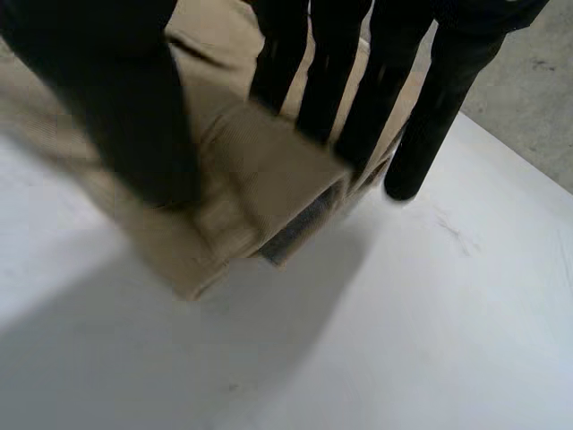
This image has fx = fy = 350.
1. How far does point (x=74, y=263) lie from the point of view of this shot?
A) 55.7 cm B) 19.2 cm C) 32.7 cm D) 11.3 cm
D
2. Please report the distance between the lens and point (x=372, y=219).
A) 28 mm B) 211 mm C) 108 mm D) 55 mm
B
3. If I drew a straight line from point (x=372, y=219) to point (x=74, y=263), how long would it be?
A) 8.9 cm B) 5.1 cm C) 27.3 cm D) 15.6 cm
D
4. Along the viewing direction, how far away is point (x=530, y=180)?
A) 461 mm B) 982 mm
A
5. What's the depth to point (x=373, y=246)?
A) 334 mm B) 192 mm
B
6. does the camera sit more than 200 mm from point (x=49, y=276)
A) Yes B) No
B
